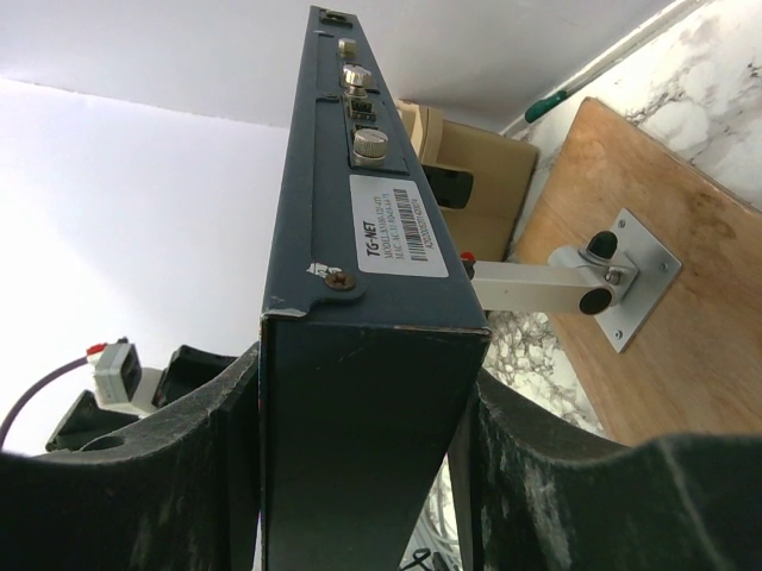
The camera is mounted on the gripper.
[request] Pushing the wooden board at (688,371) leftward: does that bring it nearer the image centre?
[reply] Yes.
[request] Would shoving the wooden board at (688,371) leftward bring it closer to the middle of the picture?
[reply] Yes.
